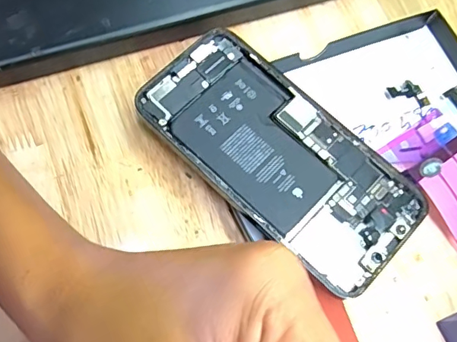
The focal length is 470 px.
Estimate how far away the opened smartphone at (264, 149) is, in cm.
26.1
